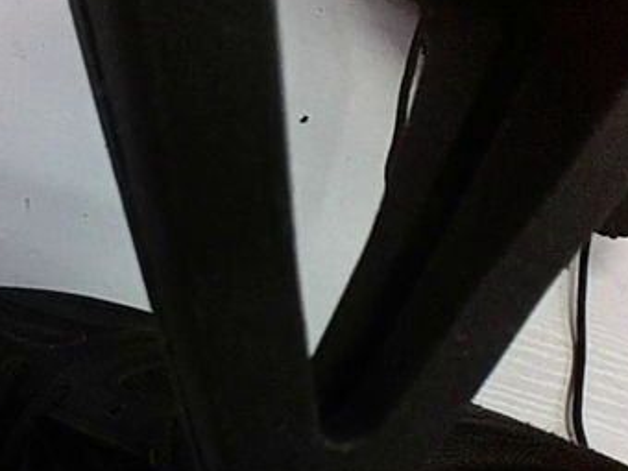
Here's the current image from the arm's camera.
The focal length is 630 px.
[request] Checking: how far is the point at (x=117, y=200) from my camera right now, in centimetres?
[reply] 23.9
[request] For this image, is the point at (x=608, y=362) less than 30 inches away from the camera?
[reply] yes
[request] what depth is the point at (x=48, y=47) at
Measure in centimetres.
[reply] 26.6
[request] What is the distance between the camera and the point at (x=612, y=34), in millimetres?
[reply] 47
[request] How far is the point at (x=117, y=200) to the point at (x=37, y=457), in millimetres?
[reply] 135
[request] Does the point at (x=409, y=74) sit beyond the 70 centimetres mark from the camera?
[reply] no
